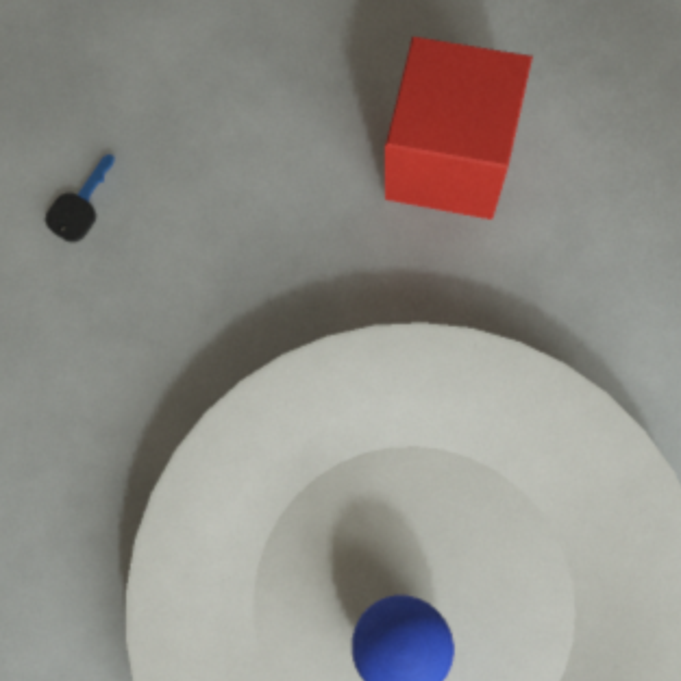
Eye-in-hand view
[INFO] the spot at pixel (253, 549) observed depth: 14.2 in
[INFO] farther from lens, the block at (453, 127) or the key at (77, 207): the key
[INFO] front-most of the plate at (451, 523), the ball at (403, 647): the ball
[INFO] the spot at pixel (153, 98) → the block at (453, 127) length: 6.5 in
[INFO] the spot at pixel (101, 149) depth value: 16.8 in
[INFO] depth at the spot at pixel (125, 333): 15.7 in
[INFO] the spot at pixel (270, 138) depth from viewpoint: 16.6 in
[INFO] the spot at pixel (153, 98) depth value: 17.0 in
